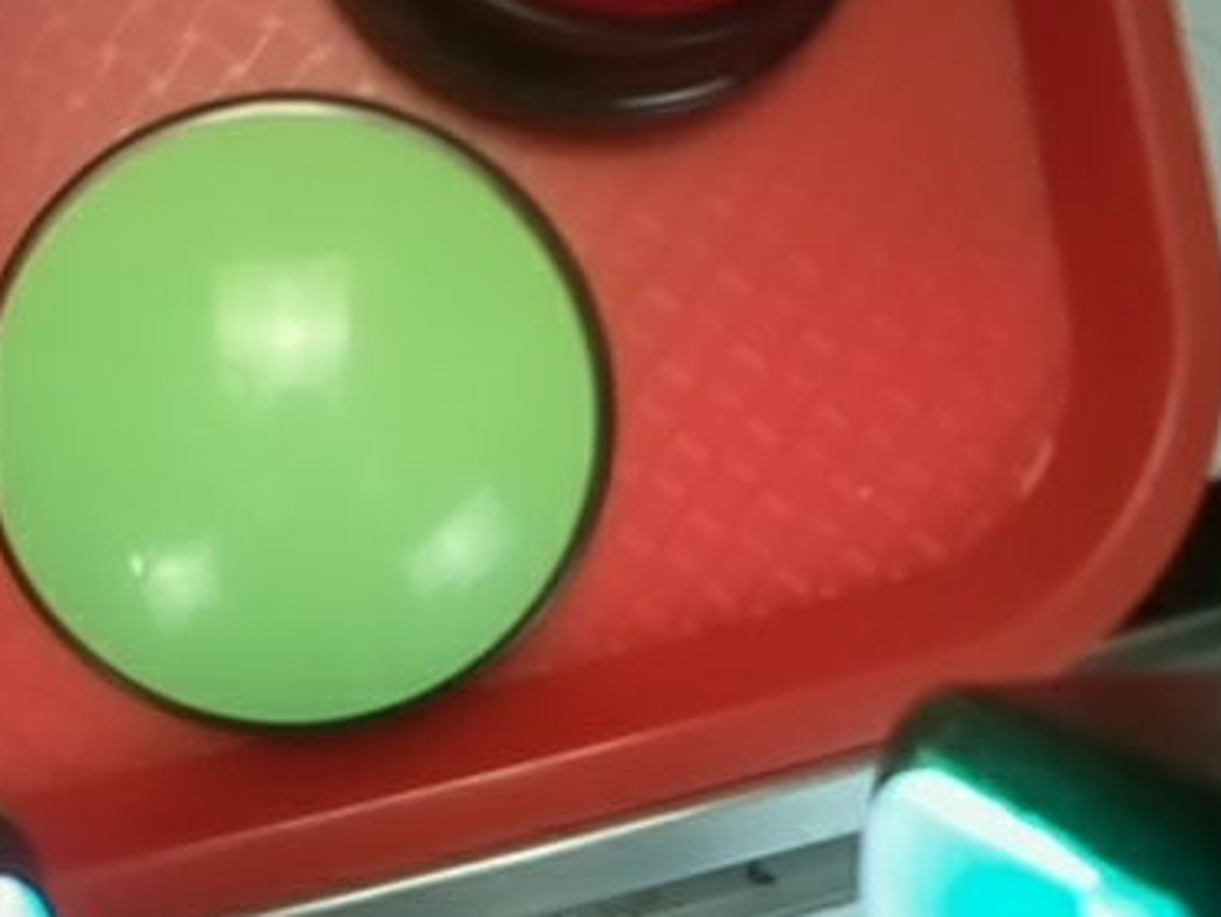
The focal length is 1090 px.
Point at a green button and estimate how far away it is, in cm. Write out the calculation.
Pixel: (292, 404)
Opposite edges: (293, 100), (293, 724)
Apparent size = 724 - 100 = 624 px
Actual size ≈ 7.3 cm
Depth = focal length * actual size / apparent size = 1090 * 7.3 / 624 = 12.8 cm
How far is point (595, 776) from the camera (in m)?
0.152
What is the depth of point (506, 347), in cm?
12.8
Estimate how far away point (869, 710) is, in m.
0.156
